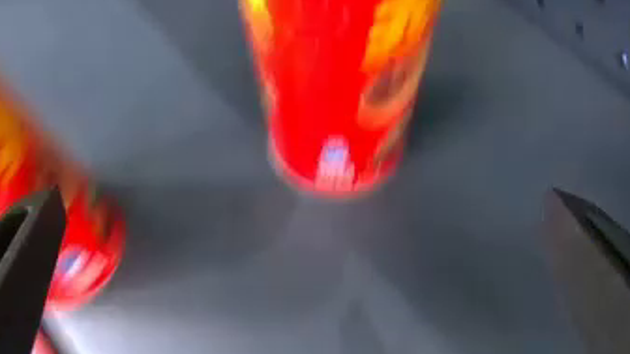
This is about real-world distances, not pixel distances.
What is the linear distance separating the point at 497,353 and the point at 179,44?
224 mm

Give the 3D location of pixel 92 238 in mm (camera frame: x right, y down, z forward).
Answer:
(-96, 26, 254)

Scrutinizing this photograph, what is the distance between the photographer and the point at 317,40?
7.26 inches

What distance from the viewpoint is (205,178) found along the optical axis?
0.987 feet

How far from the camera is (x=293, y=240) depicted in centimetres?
28.7

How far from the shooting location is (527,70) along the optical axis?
33.1 centimetres

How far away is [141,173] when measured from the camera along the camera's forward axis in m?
0.303

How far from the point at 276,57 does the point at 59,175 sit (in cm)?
8.9

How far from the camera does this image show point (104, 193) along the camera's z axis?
298 mm

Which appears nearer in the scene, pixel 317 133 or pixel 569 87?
pixel 317 133

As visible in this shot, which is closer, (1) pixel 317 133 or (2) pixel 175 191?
(1) pixel 317 133

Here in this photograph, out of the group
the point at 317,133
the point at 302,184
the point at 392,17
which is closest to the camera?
the point at 392,17

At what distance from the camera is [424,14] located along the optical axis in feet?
0.627

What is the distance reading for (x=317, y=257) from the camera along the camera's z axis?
28.3 cm

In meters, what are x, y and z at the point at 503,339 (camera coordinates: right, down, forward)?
(0.079, 0.070, 0.268)

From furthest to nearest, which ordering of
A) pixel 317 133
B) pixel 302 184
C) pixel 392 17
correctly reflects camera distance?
pixel 302 184, pixel 317 133, pixel 392 17

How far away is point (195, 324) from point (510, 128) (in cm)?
17.9

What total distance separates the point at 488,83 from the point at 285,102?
13.8 centimetres

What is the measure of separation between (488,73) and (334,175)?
0.107 metres

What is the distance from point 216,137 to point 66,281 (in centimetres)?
10.4

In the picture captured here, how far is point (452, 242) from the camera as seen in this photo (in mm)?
287

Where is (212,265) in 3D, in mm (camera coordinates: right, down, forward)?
(-48, 41, 281)

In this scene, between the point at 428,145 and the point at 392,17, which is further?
the point at 428,145
